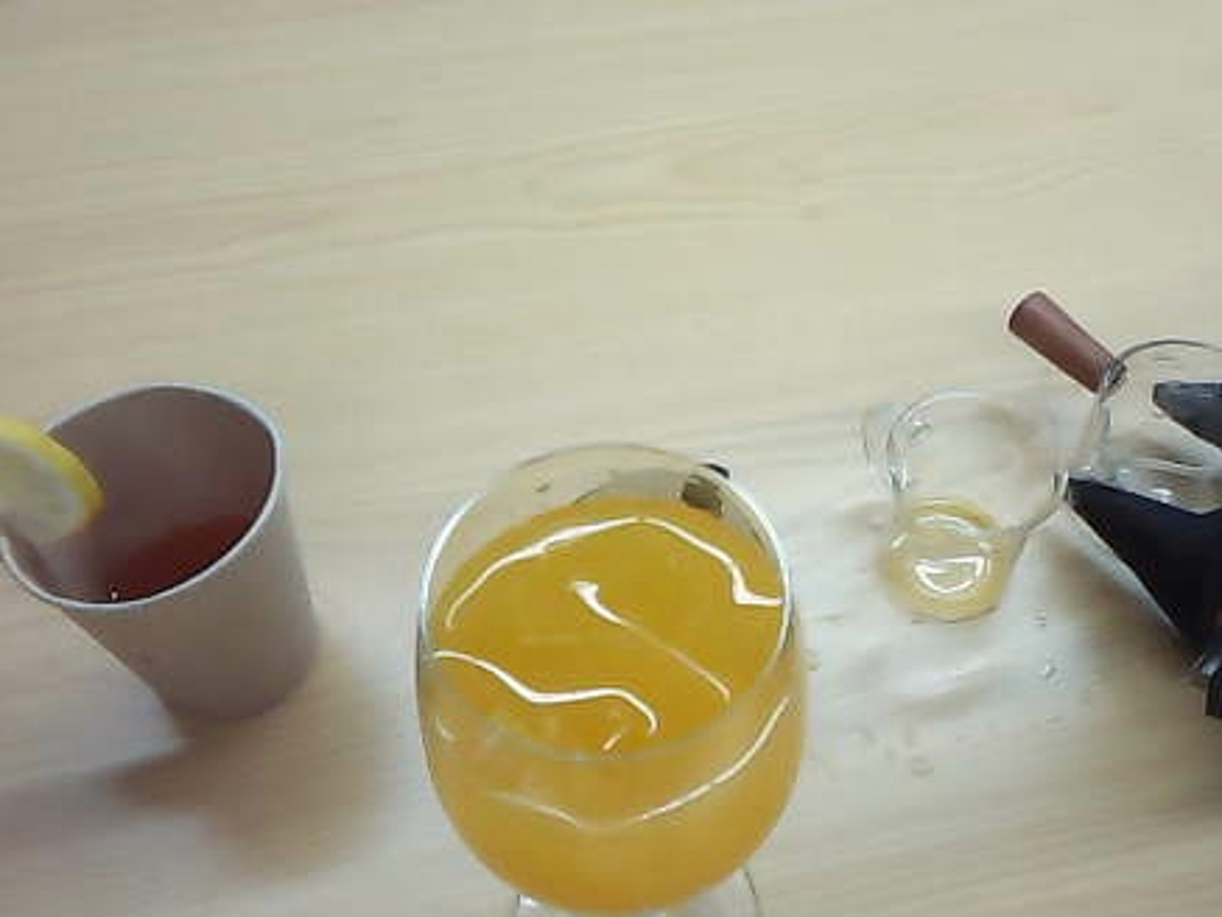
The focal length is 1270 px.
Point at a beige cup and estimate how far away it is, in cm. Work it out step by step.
Location: (185, 465)
Opposite edges: (122, 393), (181, 712)
Apparent size = √((181 - 122)² + (712 - 393)²) = 324 px
Physical size ≈ 10.1 cm
Distance from the camera = focal length · physical size / apparent size = 1270 · 10.1 / 324 = 39.6 cm
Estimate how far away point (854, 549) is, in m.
0.468
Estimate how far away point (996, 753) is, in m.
0.425
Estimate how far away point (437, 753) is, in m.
0.233
